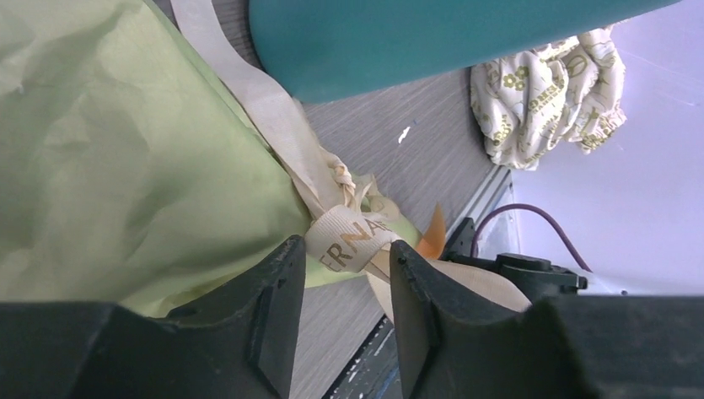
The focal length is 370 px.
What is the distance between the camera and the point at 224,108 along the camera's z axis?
5.07 inches

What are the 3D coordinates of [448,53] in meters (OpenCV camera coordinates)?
(0.049, -0.074, 0.184)

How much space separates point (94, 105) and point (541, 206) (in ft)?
2.383

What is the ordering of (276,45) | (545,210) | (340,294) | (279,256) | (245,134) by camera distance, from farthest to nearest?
(545,210) > (340,294) > (276,45) > (245,134) > (279,256)

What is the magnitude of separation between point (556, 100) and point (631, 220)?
29.3 cm

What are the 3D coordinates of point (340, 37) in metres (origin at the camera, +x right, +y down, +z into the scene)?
(-0.006, -0.088, 0.197)

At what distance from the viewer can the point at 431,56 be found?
188 millimetres

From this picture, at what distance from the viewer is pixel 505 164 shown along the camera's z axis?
1.925 feet

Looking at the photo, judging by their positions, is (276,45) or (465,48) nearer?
(465,48)

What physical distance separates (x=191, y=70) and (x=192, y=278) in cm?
7.2

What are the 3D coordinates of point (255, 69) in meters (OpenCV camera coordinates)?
(-0.054, -0.072, 0.201)

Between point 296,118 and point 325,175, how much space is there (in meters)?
0.035

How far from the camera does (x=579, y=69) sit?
1.615ft

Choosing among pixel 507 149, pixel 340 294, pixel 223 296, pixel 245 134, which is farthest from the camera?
pixel 507 149

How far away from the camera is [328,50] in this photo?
20.6 centimetres

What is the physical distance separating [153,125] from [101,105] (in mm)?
13

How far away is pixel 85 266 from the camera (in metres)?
0.102

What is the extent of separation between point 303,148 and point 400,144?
0.224 meters

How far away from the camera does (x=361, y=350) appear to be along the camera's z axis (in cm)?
34.8

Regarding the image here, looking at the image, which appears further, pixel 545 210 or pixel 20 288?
pixel 545 210

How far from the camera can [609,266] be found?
2.187 ft

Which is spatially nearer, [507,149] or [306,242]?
[306,242]

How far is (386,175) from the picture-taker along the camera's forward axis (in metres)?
0.368
